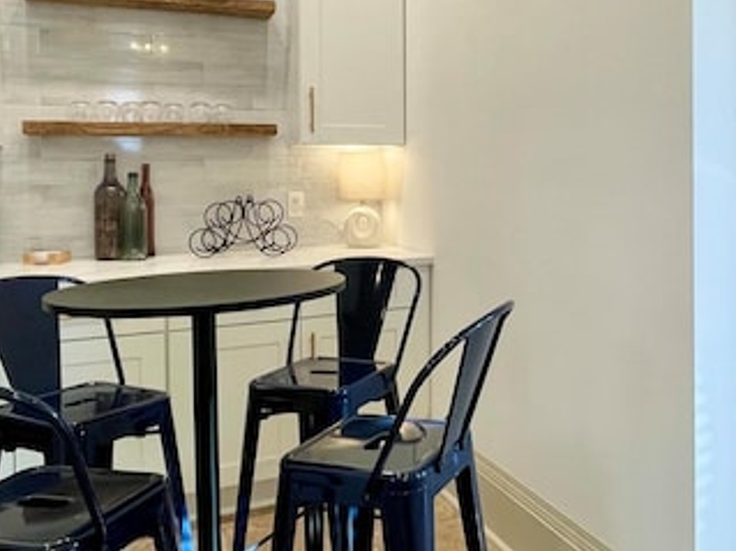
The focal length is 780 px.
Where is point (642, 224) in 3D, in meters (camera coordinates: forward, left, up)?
(1.89, -0.70, 0.13)

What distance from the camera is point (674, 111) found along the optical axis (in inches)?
68.1

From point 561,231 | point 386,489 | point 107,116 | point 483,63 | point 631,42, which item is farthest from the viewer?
point 107,116

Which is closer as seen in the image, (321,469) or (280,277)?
(321,469)

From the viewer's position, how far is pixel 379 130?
3.47 m

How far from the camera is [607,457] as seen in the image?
7.01ft

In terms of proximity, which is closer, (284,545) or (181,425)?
(284,545)

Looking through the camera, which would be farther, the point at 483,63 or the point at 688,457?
the point at 483,63

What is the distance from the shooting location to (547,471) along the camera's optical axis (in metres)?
2.47

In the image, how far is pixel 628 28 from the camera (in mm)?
1873

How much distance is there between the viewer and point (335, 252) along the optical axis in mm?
3532

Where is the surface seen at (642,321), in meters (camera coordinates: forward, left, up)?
(1.93, -0.70, -0.12)

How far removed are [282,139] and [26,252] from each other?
1126 mm

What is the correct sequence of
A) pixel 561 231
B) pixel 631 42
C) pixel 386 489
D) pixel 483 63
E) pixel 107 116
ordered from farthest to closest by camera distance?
pixel 107 116 → pixel 483 63 → pixel 561 231 → pixel 631 42 → pixel 386 489

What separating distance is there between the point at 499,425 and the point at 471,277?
0.54 meters

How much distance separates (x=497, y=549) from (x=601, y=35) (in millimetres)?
1765

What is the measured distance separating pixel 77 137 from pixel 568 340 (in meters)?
2.30

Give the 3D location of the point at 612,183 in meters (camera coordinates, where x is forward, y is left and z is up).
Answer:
(2.01, -0.66, 0.25)

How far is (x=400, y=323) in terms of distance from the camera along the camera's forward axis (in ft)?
11.0

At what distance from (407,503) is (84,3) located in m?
2.70

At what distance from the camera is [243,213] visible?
3715 mm

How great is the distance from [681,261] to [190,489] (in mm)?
2187

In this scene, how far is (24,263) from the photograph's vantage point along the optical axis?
3358 millimetres
